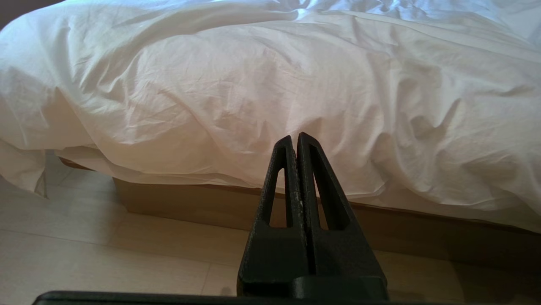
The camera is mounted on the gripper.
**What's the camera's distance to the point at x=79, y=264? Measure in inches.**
about 32.6 in

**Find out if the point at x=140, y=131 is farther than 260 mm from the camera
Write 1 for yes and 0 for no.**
1

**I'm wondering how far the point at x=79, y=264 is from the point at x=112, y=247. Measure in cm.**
about 9.3 cm

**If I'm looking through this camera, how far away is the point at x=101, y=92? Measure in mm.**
about 523 mm

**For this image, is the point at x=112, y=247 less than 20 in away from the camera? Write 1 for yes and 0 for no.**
0

